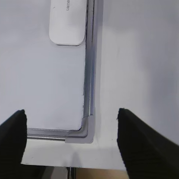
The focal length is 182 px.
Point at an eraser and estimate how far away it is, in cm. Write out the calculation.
Position in the image: (68, 22)
Edge pixels: (49, 21), (85, 23)
Size in the image = sqrt((85 - 49)^2 + (23 - 21)^2) = 36 px
Actual size ≈ 6.3 cm
Depth = focal length * actual size / size in the image = 182 * 6.3 / 36 = 31.8 cm
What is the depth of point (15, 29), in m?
0.347
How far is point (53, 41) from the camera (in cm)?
31.8
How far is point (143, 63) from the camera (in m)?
0.333
